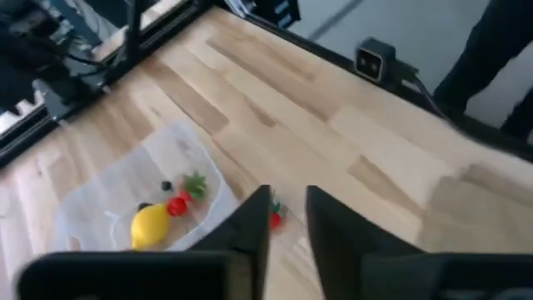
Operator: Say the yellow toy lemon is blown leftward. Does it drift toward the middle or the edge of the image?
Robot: the edge
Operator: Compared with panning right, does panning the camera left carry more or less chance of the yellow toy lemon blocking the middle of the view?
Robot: more
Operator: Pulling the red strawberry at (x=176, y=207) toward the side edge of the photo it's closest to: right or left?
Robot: left
